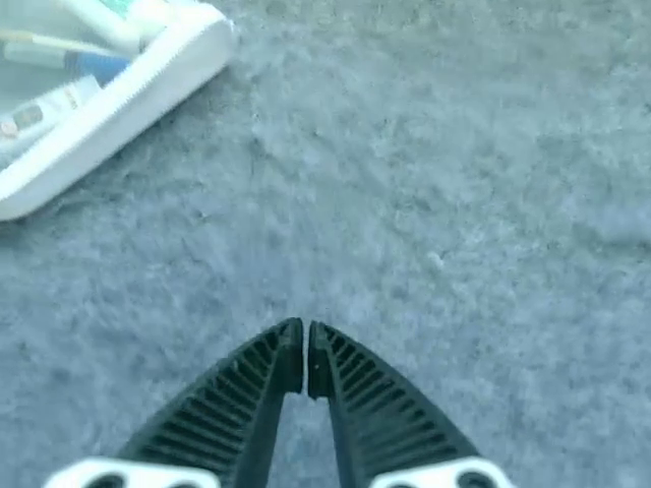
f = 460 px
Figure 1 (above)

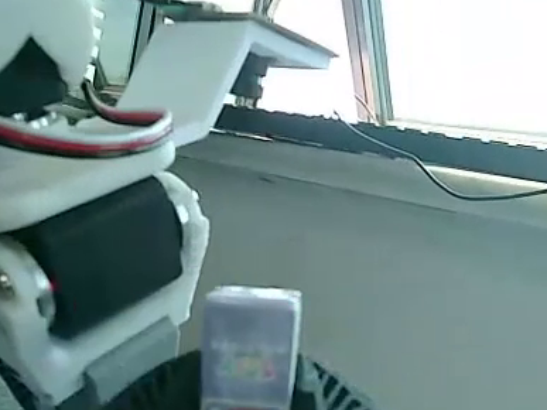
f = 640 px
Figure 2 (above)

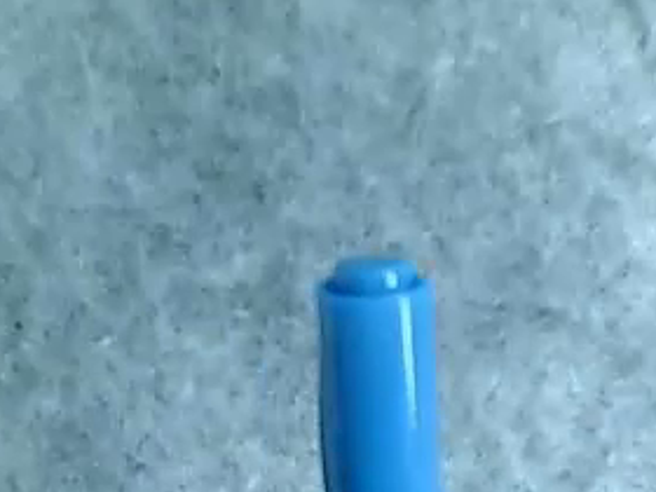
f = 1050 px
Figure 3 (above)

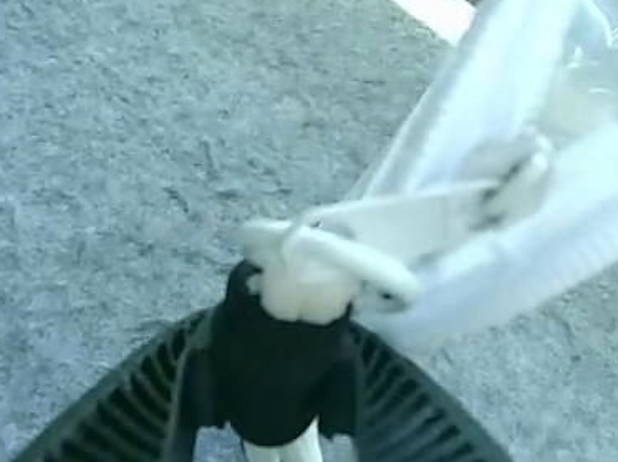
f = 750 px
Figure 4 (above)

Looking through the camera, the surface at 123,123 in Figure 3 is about 7.0 inches away.
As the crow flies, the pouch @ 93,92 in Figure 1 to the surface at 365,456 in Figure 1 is 6.7 inches.
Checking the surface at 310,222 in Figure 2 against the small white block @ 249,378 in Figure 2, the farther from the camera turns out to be the surface at 310,222 in Figure 2.
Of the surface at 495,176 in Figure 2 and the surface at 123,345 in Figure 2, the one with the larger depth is the surface at 495,176 in Figure 2.
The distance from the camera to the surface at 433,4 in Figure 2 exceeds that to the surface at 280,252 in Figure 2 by 11.2 inches.
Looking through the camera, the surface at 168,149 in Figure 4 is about 11.3 inches away.
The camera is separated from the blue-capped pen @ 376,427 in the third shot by 4.5 inches.
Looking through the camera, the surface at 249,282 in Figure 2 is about 24.9 inches away.
